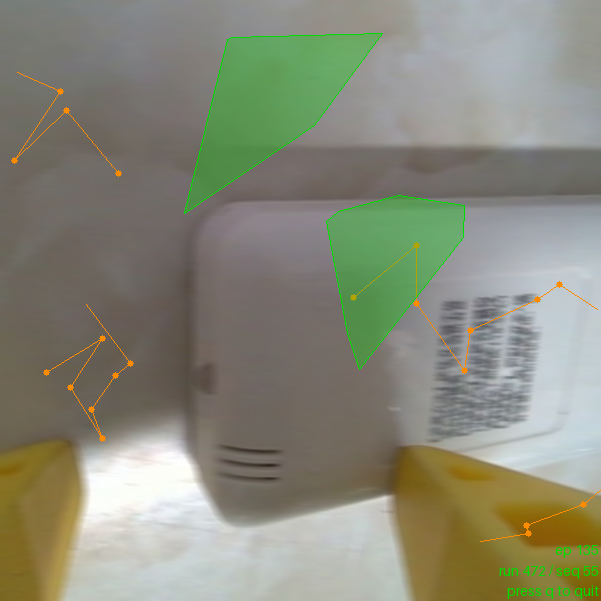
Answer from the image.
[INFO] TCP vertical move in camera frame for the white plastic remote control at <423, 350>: up
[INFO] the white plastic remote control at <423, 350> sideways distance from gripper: 30 mm to the right
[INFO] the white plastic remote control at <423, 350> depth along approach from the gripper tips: 6 mm
